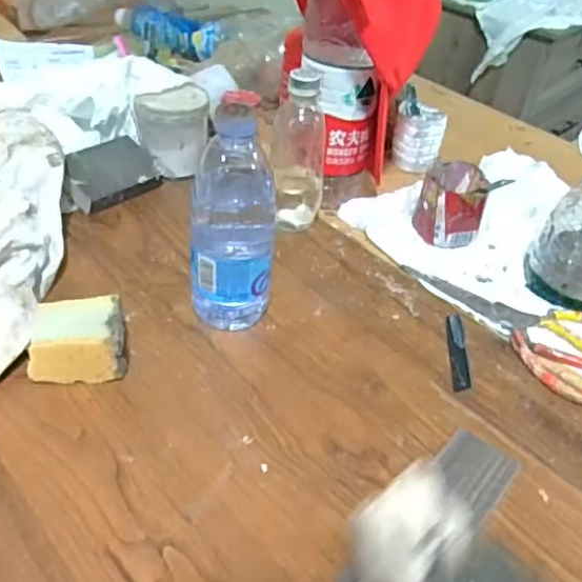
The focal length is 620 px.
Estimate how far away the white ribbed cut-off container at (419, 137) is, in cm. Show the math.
Opposite edges: (419, 101), (419, 174)
Actual size across the view ≈ 9.5 cm
Size in the image = 174 − 101 = 73 px
Depth = focal length × actual size / size in the image = 620 × 9.5 / 73 = 80.7 cm
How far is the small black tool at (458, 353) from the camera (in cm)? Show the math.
Opposite edges: (452, 313), (463, 391)
Actual size across the view ≈ 7.1 cm
Size in the image = √((463 − 452)² + (391 − 313)²) = 79 px
Depth = focal length × actual size / size in the image = 620 × 7.1 / 79 = 55.7 cm
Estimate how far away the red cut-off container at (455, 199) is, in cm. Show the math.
Opposite edges: (462, 160), (437, 247)
Actual size across the view ≈ 10.0 cm
Size in the image = √((462 − 437)² + (247 − 160)²) = 91 px
Depth = focal length × actual size / size in the image = 620 × 10.0 / 91 = 68.1 cm
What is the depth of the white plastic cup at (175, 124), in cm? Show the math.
Opposite edges: (172, 86), (172, 179)
Actual size across the view ≈ 11.0 cm
Size in the image = 179 − 86 = 93 px
Depth = focal length × actual size / size in the image = 620 × 11.0 / 93 = 73.3 cm
